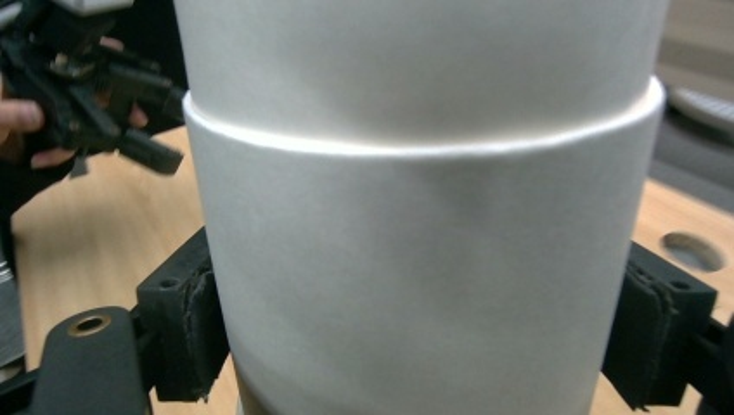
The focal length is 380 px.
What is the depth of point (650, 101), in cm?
4.5
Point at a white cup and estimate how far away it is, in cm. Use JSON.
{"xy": [424, 217], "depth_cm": 4.1}
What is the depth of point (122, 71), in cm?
30.6
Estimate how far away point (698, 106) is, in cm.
159.2
